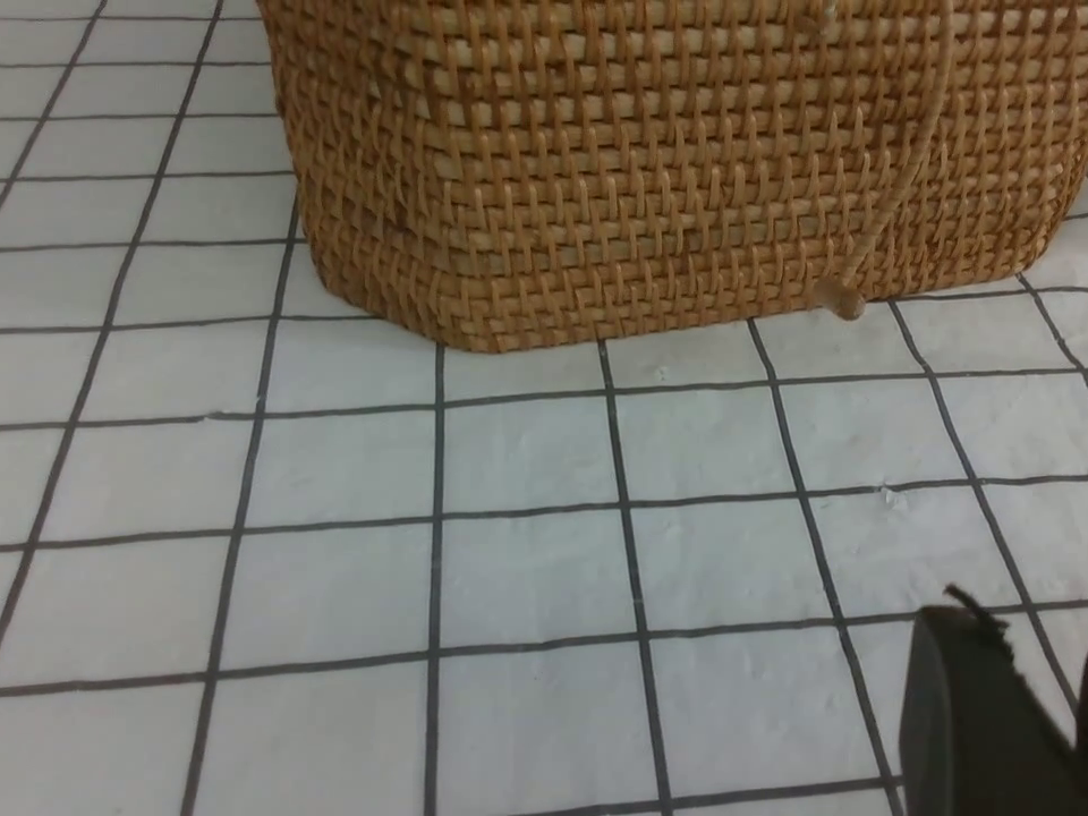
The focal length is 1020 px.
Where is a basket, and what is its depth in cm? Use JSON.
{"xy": [601, 168], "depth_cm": 26.7}
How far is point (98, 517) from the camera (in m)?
0.253
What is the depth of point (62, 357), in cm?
29.0
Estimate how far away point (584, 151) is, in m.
0.262
